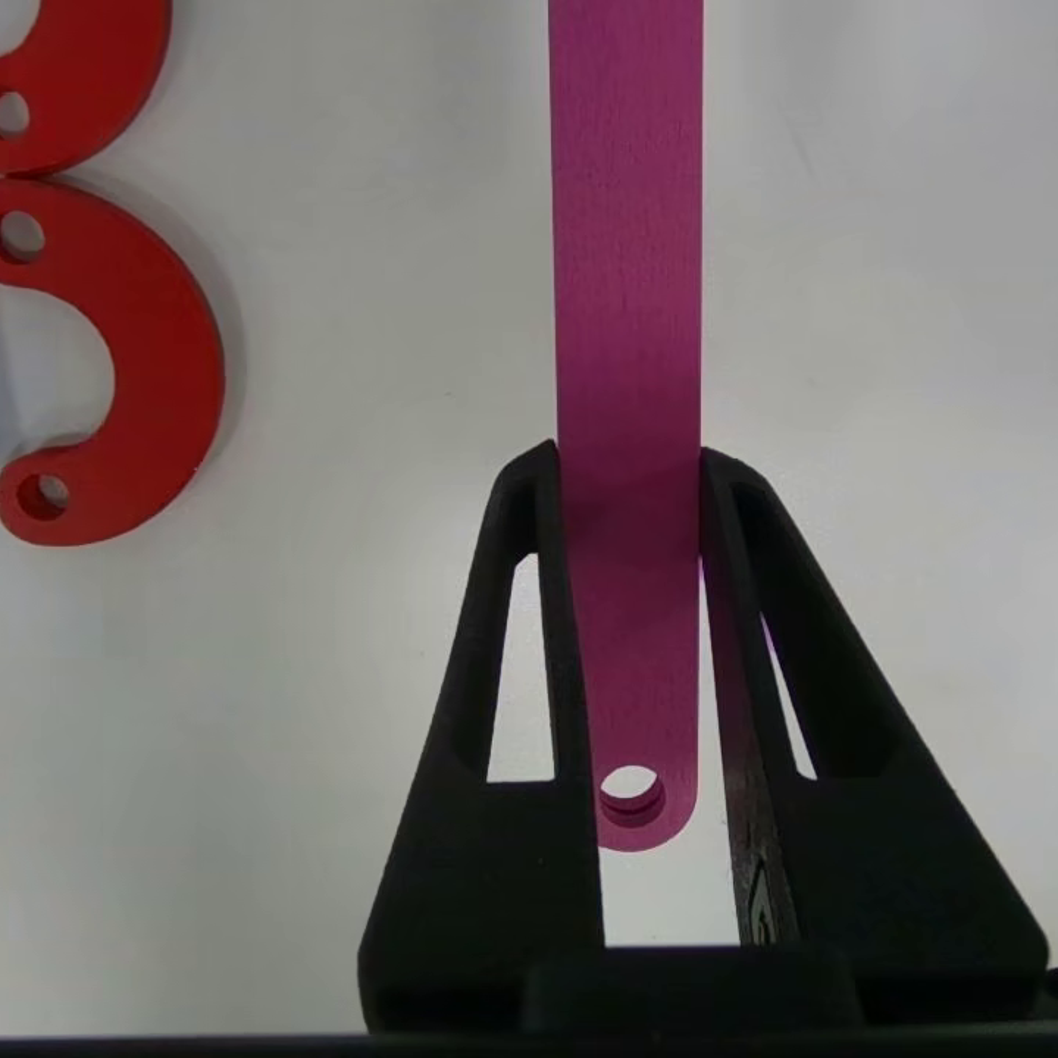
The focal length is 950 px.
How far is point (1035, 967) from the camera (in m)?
0.065
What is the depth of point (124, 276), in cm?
18.2
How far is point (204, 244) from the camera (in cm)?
18.9
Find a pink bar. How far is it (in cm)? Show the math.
Pixel: (628, 589)
Endpoints: (559, 425), (700, 425)
Size in pixels = 700 - 559 = 141 px
Real size ≈ 1.8 cm
Distance from the camera = focal length * real size / size in pixels = 950 * 1.8 / 141 = 12.1 cm
